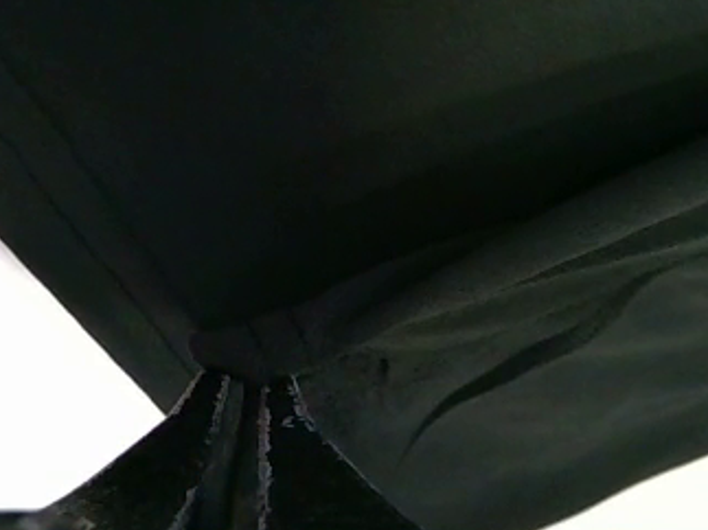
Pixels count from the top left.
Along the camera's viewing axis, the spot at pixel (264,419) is 4.2 inches out.
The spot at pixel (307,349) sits 6.2 inches from the camera.
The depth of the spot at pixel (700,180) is 5.8 inches.
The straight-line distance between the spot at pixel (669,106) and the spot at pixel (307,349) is 2.9 inches.
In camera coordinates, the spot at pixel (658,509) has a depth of 10.4 inches.
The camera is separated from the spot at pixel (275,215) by 5.6 inches.
